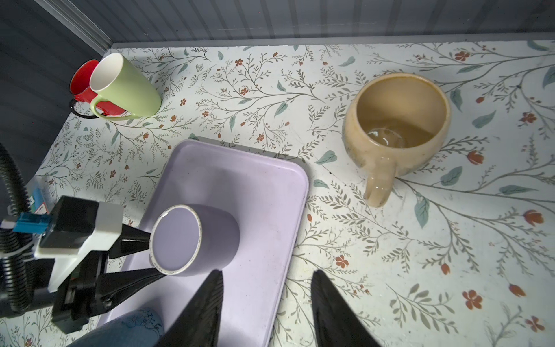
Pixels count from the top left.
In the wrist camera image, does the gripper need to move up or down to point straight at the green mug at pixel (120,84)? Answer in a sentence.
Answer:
Going by the hand-eye camera, the hand must shift toward the green mug at pixel (120,84) up.
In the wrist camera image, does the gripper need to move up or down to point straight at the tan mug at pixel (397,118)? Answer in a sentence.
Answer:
Going by the hand-eye camera, the hand must shift toward the tan mug at pixel (397,118) up.
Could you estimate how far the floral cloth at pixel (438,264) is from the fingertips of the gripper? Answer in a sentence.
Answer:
Measured at the fingertips, my distance to the floral cloth is 9.2 inches.
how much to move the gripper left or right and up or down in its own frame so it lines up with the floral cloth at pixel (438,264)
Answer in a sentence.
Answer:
The sideways and vertical offset from the gripper's axis to the floral cloth at pixel (438,264) is 7.6 inches right and 3.9 inches down.
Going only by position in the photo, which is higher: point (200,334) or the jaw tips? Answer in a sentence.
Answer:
In the photo, the jaw tips appear higher than point (200,334).
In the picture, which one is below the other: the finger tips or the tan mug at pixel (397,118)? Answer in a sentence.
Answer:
The finger tips appear below the tan mug at pixel (397,118) in the picture.
